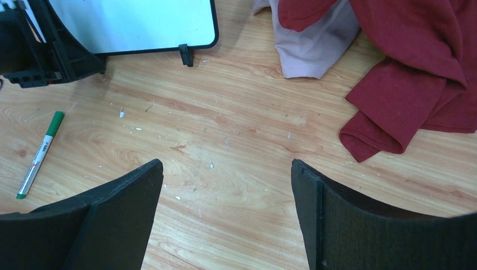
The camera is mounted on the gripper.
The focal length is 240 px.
Prompt: If something struck the whiteboard at pixel (116, 26) on its left as seen in the photo, would the whiteboard at pixel (116, 26) move toward the edge or the middle of the frame?
Response: The middle

Prompt: In a right-to-left scan of the image, is the whiteboard at pixel (116, 26) met after or before the midpoint?
Response: After

